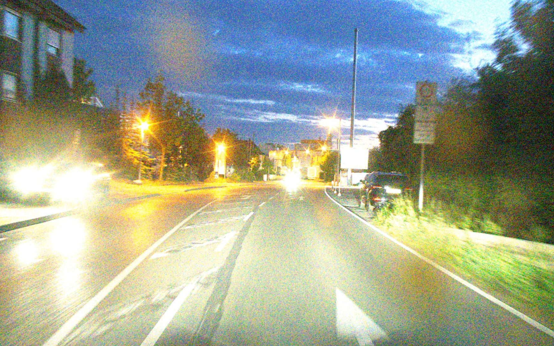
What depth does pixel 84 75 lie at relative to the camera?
3770 cm

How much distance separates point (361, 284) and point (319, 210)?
530 inches

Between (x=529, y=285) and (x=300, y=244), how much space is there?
18.3 ft

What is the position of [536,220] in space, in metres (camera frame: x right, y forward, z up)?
(7.19, 13.96, -1.26)

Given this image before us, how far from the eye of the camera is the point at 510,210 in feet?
52.3

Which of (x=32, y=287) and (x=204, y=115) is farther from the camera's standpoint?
(x=204, y=115)

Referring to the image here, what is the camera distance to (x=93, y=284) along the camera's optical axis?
6.66 m

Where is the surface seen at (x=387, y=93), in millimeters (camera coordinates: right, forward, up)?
(3135, 14340, 2161)

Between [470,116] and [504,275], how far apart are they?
11.2 meters

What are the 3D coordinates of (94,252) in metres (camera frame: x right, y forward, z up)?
(-3.21, 9.05, -1.34)

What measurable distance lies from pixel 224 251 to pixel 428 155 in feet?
73.5

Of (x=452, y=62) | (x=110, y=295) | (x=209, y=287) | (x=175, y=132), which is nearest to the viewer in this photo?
(x=110, y=295)

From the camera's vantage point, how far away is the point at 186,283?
6860 mm

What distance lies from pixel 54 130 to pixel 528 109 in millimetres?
18531

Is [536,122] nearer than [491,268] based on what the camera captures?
No

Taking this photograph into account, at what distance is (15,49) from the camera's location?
22769mm

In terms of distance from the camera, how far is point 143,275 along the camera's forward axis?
7186 millimetres

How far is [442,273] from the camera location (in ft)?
25.7

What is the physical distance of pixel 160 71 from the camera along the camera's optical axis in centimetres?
4197

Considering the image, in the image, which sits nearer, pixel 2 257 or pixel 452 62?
pixel 2 257

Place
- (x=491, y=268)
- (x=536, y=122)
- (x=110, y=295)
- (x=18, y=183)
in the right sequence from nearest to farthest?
1. (x=110, y=295)
2. (x=491, y=268)
3. (x=536, y=122)
4. (x=18, y=183)

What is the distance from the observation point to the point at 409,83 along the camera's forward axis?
14.2 meters

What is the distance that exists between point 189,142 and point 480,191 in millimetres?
34516
